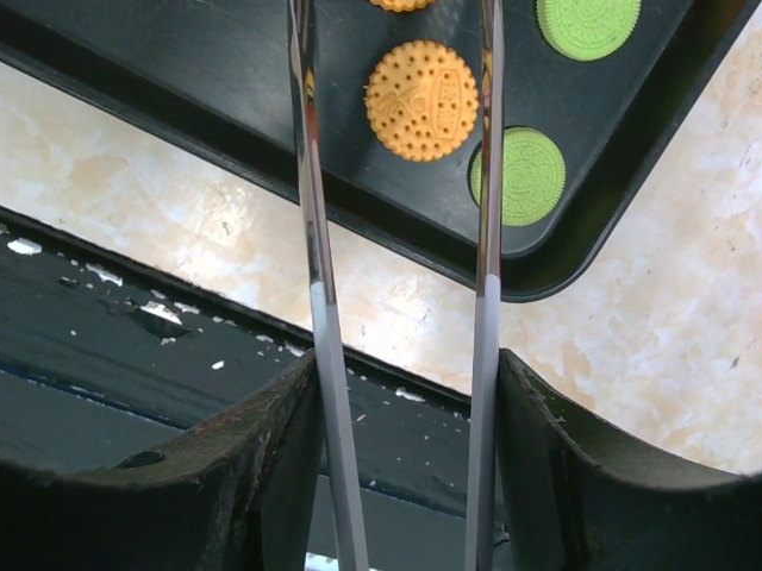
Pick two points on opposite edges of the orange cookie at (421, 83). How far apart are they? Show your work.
Physical size ≈ 4.8 cm
Opposite edges: (421, 39), (421, 161)
Size in pixels = 161 − 39 = 122 px
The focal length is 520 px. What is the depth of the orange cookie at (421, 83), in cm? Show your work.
Distance from the camera = focal length × physical size / size in pixels = 520 × 4.8 / 122 = 20.5 cm
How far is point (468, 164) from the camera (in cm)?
23.9
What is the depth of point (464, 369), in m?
0.281
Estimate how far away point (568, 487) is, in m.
0.072
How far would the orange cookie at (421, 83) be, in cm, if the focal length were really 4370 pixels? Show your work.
Distance from the camera = focal length × physical size / size in pixels = 4370 × 4.8 / 122 = 171.9 cm
